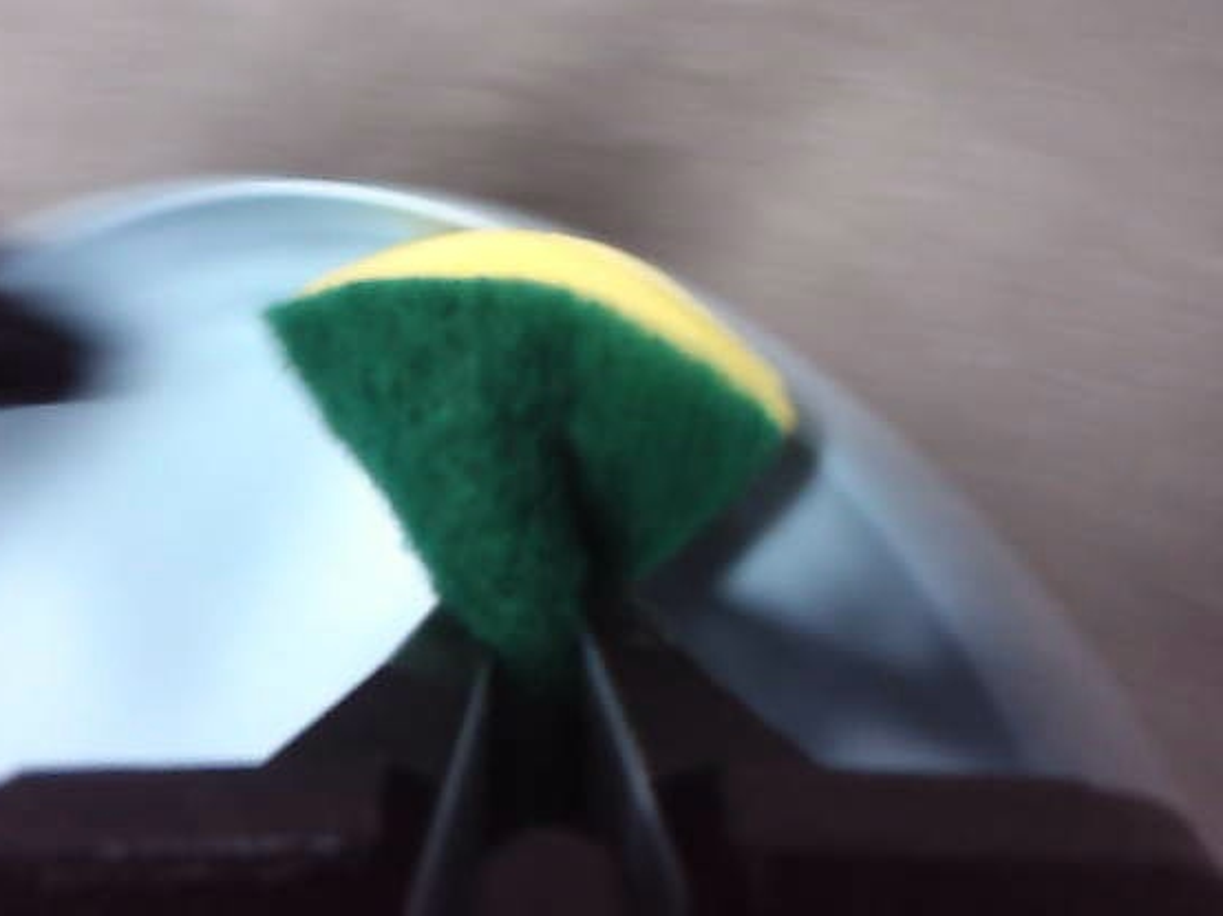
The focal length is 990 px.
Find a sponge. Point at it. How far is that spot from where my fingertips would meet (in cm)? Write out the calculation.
Where the fingertips would meet: at (533, 575), depth ≈ 13.4 cm
Sponge: at (552, 413), depth ≈ 11.1 cm
Ahead = object depth - fingertip depth = 11.1 - 13.4 = -2.3 cm
Right of the fingertips ≈ 0.2 cm
Down from the fingertips ≈ -2.3 cm
Distance = sqrt(ahead^2 + right^2 + down^2) = sqrt((-2.3)^2 + 0.2^2 + (-2.3)^2) = 3.3 cm
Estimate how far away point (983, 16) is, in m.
0.33
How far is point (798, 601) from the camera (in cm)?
19.5
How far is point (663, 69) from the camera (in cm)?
33.9
